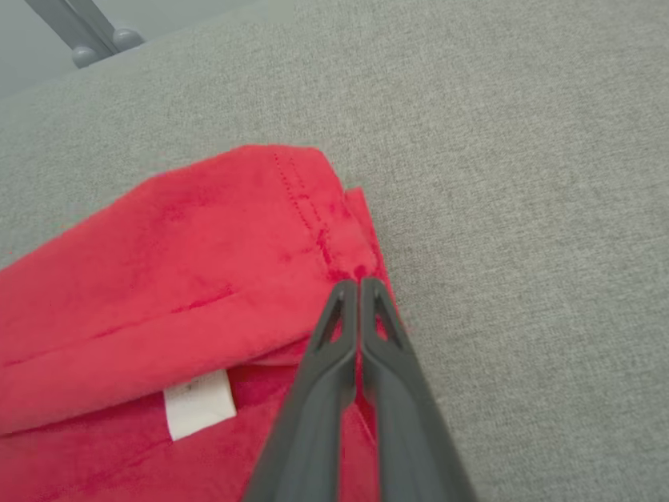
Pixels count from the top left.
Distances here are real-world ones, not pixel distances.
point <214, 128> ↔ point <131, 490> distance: 17.9 cm
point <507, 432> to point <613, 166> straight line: 12.1 cm
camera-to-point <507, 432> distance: 13.4 cm
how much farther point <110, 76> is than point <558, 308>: 14.0 cm
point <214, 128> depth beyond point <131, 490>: 8.4 cm
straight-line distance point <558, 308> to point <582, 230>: 3.6 cm
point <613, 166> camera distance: 16.7 cm
